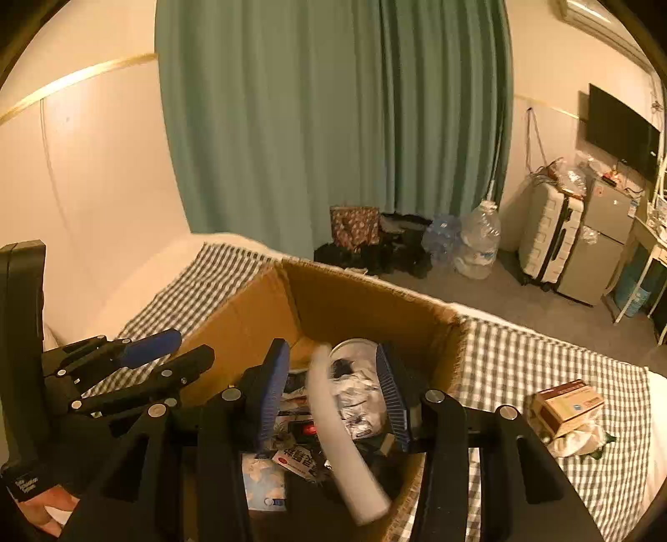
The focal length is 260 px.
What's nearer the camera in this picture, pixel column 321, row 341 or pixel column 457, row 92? pixel column 321, row 341
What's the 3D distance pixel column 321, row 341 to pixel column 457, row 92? roughly 1840 mm
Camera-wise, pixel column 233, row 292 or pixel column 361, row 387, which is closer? pixel column 361, row 387
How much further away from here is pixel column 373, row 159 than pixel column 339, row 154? roughly 338 mm
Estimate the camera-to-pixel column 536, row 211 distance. roughly 1145 mm
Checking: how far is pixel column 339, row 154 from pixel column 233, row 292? roughly 1167 mm
